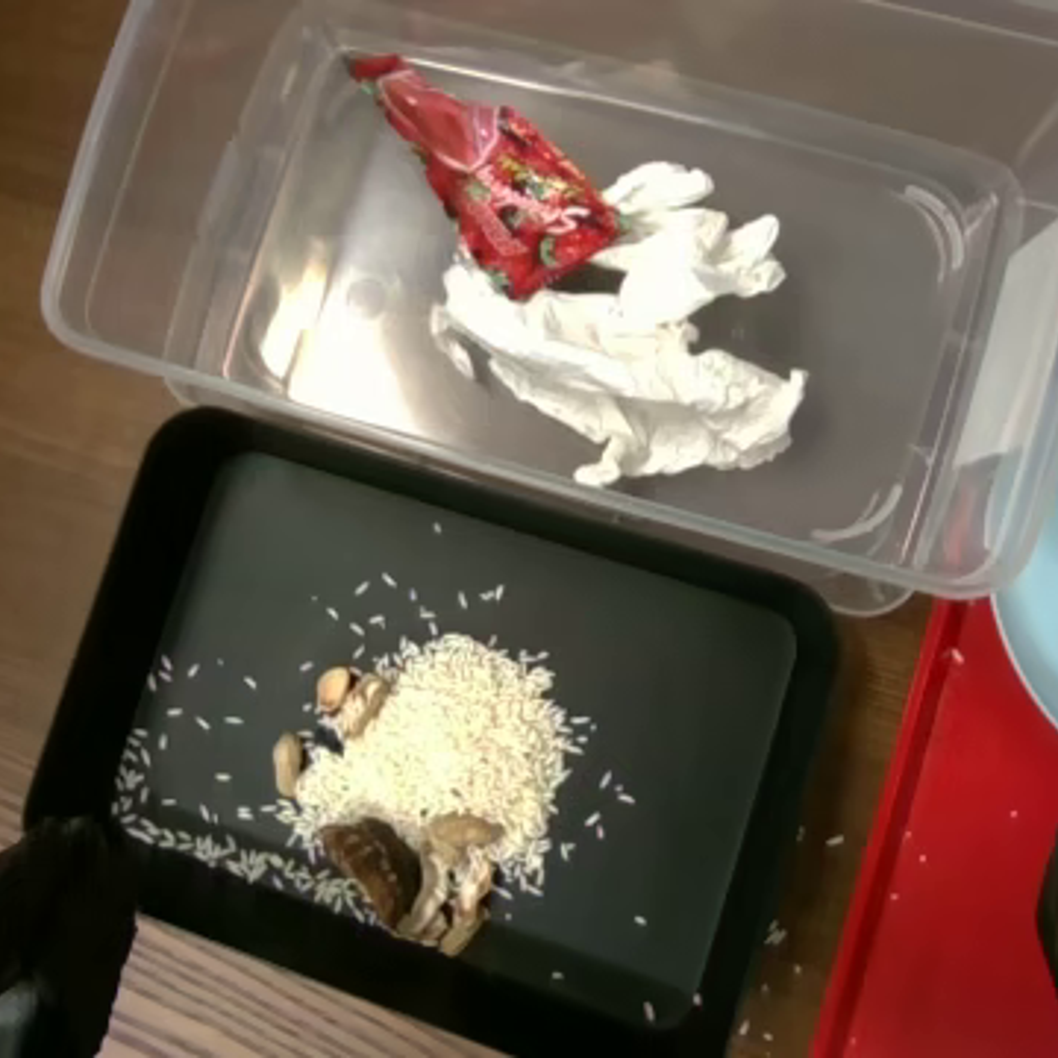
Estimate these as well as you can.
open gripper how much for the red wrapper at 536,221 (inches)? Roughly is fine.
2 inches
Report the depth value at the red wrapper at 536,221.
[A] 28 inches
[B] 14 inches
B
